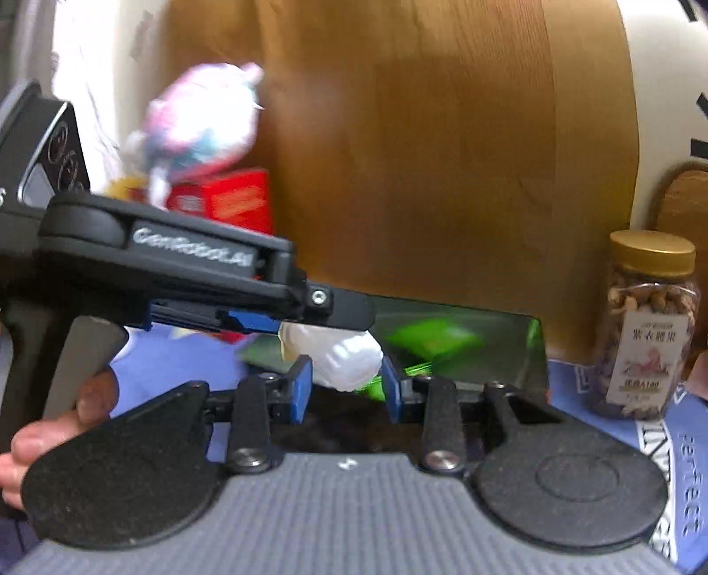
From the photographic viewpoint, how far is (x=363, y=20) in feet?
0.865

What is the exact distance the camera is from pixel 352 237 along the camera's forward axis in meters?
0.395

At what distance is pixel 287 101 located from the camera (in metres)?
0.354

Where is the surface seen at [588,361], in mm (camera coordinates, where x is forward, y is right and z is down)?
(300, 285, 92)

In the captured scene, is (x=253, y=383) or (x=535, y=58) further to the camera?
(x=535, y=58)

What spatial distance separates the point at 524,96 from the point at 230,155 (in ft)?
1.024

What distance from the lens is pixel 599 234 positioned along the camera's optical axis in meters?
0.250

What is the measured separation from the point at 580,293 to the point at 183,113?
45.7cm

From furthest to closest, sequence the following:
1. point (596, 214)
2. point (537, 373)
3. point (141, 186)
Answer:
point (141, 186) → point (596, 214) → point (537, 373)

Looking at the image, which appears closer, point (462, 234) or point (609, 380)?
point (609, 380)

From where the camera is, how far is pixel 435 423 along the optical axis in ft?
0.227

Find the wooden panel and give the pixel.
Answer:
(398, 133)

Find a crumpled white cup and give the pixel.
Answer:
(350,363)

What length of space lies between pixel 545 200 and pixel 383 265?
20.1 centimetres

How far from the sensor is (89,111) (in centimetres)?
49.7

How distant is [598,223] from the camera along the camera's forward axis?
24.7 centimetres

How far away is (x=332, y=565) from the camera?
1.27 inches

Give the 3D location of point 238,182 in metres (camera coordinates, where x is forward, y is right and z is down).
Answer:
(0.349, -0.121, -0.115)

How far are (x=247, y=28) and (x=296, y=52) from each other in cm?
9.9
